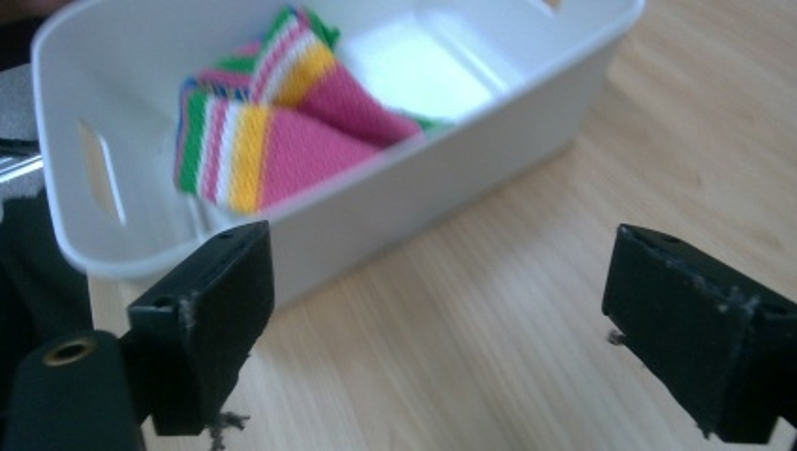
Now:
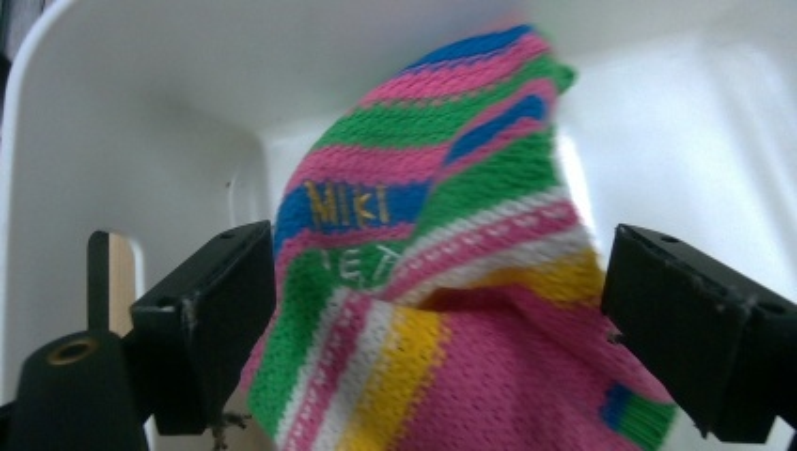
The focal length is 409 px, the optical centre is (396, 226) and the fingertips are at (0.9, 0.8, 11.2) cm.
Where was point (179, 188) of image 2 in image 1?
[128, 138]
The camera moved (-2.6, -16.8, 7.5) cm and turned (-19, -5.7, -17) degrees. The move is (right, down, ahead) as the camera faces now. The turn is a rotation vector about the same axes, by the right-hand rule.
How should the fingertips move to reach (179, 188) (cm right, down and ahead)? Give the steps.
In image 1: (128, 138)
Lens distortion: small
Without the rotation = (128, 138) rotated by (19, 5.7, 17) degrees = (205, -91)
Parallax in y = -91 - 188 = -279 px
Pixels from centre = -91 - 226 = -317 px
Depth = (focal length * move down - pixels from centre * move ahead) / parallax = (409 * (-16.8) - (-317) * 7.5) / (-279) = (-6871.2 - (-2377.5)) / (-279) = -4493.7 / (-279) = 16.1 cm
Right of the camera = (x - centre x) * depth / focal length = (179 - 396) * 16.1 / 409 = -8.5 cm
Down from the camera = (y - centre y) * depth / focal length = (188 - 226) * 16.1 / 409 = -1.5 cm
Offset = (right, down, depth) - fingertips = (-8.5, -1.5, 16.1) - (0.9, 0.8, 11.2) = (-9.4, -2.3, 4.9) cm
Would the fingertips close on that exact spot? no
